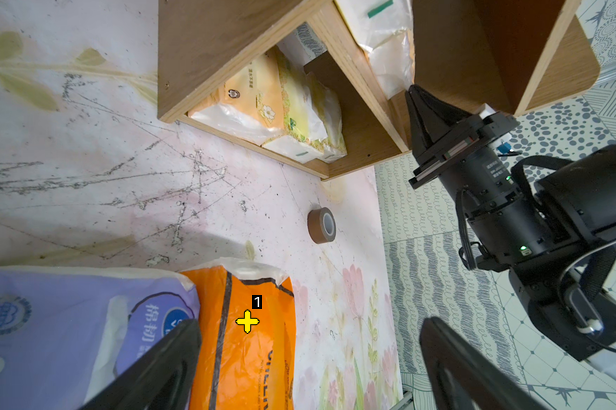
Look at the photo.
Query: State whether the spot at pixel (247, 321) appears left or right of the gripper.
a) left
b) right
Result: a
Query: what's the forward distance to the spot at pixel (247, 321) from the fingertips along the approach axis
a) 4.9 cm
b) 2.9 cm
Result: a
